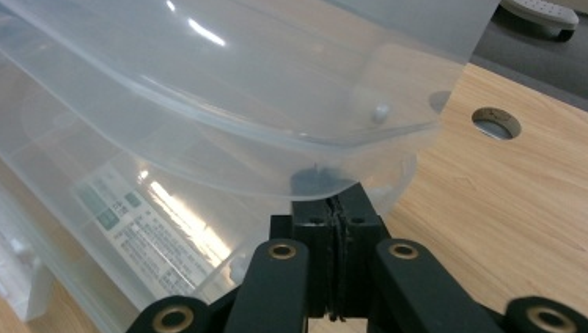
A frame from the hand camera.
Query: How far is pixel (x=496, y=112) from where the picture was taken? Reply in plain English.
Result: Roughly 0.379 m from the viewpoint.
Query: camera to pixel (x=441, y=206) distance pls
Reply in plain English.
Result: 0.301 m or so.
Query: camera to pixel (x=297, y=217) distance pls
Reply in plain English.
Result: Somewhere near 0.085 m.
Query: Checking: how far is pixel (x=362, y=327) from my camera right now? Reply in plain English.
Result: Approximately 0.239 m.
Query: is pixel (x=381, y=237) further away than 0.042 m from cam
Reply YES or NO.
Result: YES.
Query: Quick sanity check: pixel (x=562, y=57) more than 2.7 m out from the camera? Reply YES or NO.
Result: NO.
